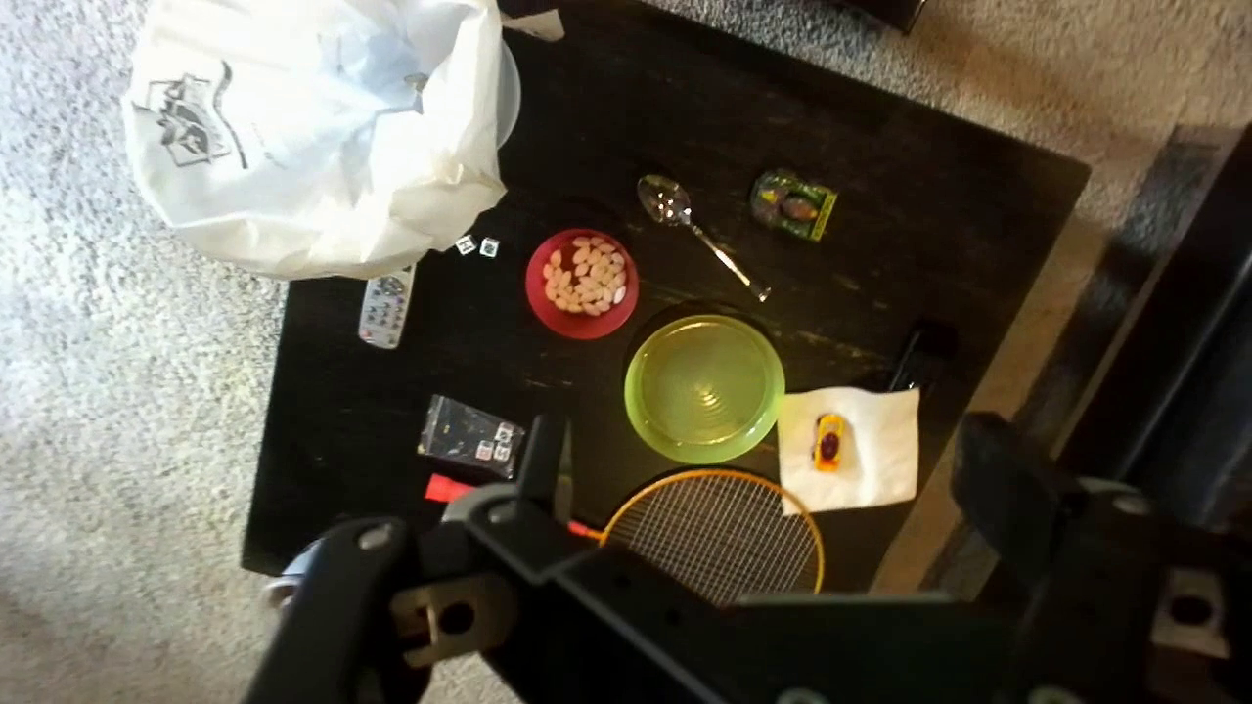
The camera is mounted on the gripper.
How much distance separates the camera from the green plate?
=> 0.848 meters
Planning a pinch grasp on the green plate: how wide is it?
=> 0.187 meters
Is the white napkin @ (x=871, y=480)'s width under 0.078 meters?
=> Nope
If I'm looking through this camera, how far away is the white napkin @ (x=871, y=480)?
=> 0.885 meters
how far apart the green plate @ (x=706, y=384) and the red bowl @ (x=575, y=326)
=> 0.170 meters
